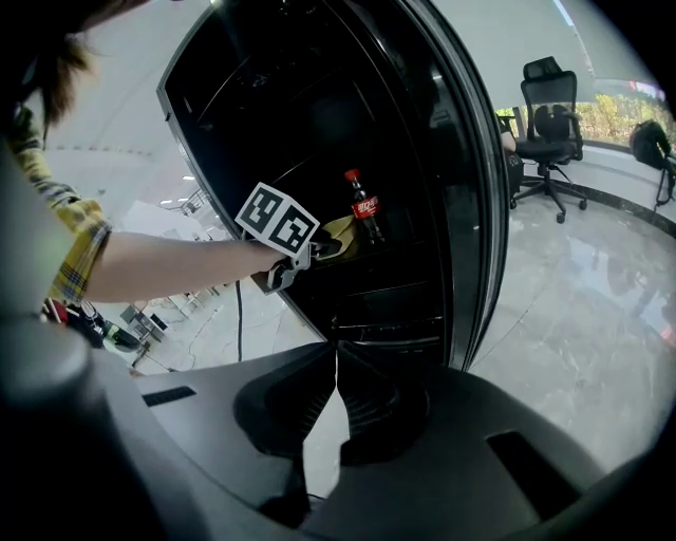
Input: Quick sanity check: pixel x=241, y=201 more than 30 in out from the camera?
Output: No.
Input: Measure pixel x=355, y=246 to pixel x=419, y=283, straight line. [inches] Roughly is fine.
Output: 9 in.
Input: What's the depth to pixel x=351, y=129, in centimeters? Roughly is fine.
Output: 34 cm.
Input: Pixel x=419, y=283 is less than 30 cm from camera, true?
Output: No.
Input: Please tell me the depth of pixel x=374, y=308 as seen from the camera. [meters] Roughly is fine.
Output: 0.50 m.
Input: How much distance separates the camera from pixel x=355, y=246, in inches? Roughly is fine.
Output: 14 in.
